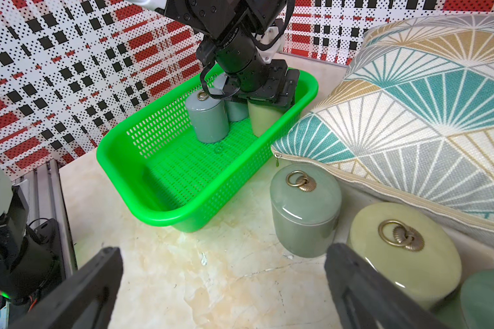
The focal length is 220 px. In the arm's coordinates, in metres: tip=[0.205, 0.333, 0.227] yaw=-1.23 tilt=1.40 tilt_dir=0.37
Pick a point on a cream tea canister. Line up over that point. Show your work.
Cream tea canister: at (263, 119)
Where the gripper would land: below the picture
Offset right in the picture ~ 0.054 m
Offset up in the picture ~ 0.312 m
Picture right, in the arm's axes = (cos(yaw), sin(yaw)) = (cos(-1.23), sin(-1.23)) = (0.334, -0.942)
Picture up, in the arm's axes = (-sin(yaw), cos(yaw)) = (0.942, 0.334)
Move = offset right * picture right + offset up * picture up = 0.054 * (0.334, -0.942) + 0.312 * (0.942, 0.334) = (0.312, 0.053) m
New position = tip + move = (0.205, 0.333) + (0.312, 0.053) = (0.517, 0.386) m
Distance to move = sqrt(0.312**2 + 0.053**2) = 0.316 m
Lined up before the move (within 0.02 m)? 0.316 >= 0.02, so no
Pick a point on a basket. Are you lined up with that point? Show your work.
Basket: at (163, 216)
Where the gripper would land: below the picture
Offset right in the picture ~ -0.091 m
Offset up in the picture ~ 0.109 m
Picture right, in the arm's axes = (cos(yaw), sin(yaw)) = (cos(-1.23), sin(-1.23)) = (0.334, -0.942)
Picture up, in the arm's axes = (-sin(yaw), cos(yaw)) = (0.942, 0.334)
Move = offset right * picture right + offset up * picture up = -0.091 * (0.334, -0.942) + 0.109 * (0.942, 0.334) = (0.072, 0.122) m
New position = tip + move = (0.205, 0.333) + (0.072, 0.122) = (0.277, 0.455) m
Distance to move = sqrt(0.072**2 + 0.122**2) = 0.142 m
Lined up (within 0.02 m)? 0.142 >= 0.02, so no
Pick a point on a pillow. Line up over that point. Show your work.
Pillow: at (416, 96)
Where the gripper would land: below the picture
Offset right in the picture ~ 0.203 m
Offset up in the picture ~ 0.168 m
Picture right, in the arm's axes = (cos(yaw), sin(yaw)) = (cos(-1.23), sin(-1.23)) = (0.334, -0.942)
Picture up, in the arm's axes = (-sin(yaw), cos(yaw)) = (0.942, 0.334)
Move = offset right * picture right + offset up * picture up = 0.203 * (0.334, -0.942) + 0.168 * (0.942, 0.334) = (0.226, -0.135) m
New position = tip + move = (0.205, 0.333) + (0.226, -0.135) = (0.431, 0.198) m
Distance to move = sqrt(0.226**2 + (-0.135)**2) = 0.263 m
Lined up before the move (within 0.02 m)? 0.263 >= 0.02, so no
